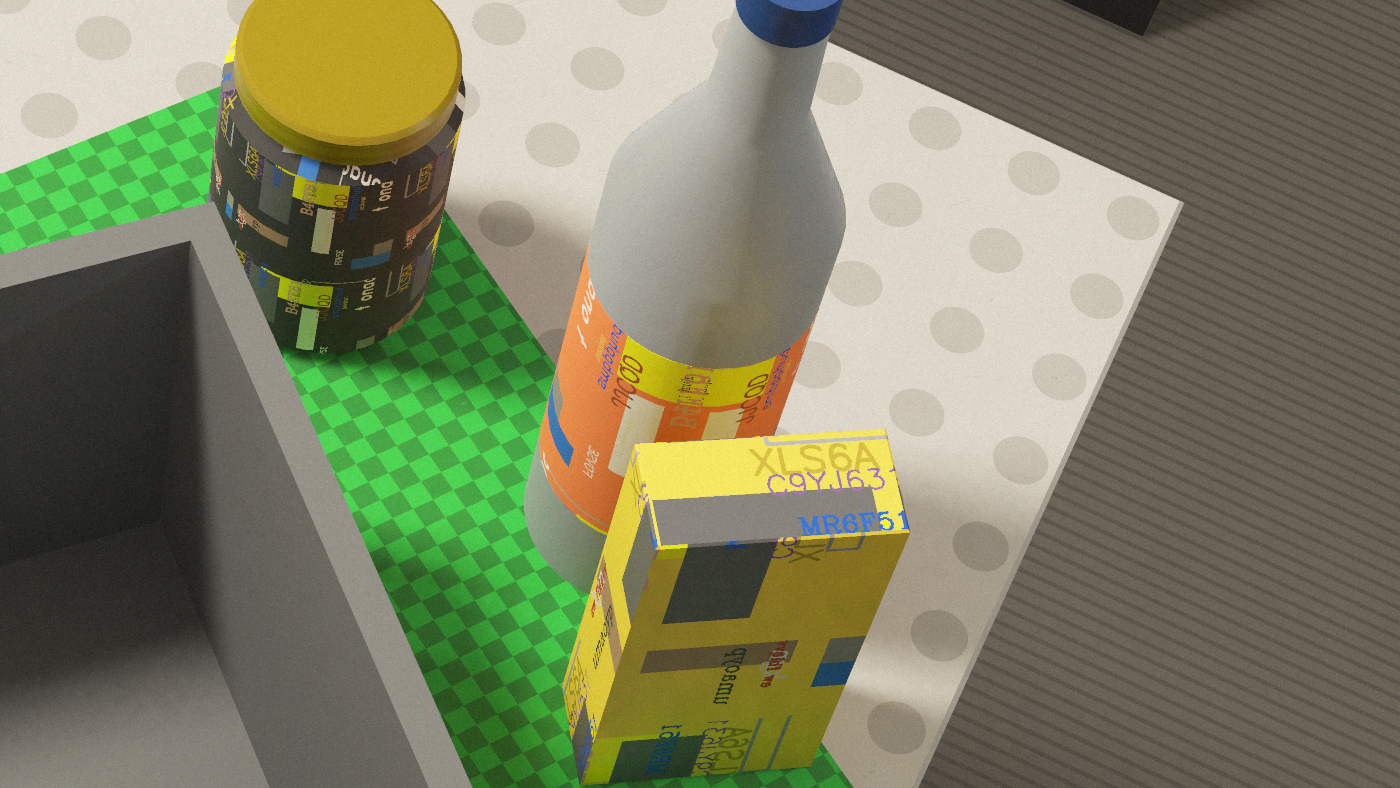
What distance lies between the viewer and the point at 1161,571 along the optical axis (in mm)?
2415

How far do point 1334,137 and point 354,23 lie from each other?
4.755ft

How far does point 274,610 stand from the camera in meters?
1.202

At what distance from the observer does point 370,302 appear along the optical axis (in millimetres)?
1341

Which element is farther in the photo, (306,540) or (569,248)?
(569,248)

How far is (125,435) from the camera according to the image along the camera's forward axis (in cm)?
125.9

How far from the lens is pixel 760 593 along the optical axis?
3.933 ft

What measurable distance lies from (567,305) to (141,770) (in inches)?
9.61

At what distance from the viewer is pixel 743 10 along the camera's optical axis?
111.1 centimetres

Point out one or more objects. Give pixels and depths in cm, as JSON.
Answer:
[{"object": "bottle", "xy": [693, 278], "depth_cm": 117.6}, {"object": "box", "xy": [731, 603], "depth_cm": 120.1}]

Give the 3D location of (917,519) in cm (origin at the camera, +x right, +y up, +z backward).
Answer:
(7.7, -4.4, -137.4)

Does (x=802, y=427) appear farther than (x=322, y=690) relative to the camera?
Yes

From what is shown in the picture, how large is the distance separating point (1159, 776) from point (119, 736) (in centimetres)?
116.9

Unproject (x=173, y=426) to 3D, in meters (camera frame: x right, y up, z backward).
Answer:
(-0.171, -0.011, -1.262)

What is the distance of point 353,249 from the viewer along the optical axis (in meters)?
1.309

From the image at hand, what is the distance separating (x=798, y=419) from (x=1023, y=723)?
38.68 inches

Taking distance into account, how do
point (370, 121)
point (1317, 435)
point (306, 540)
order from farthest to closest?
point (1317, 435)
point (370, 121)
point (306, 540)

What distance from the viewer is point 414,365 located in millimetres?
1372
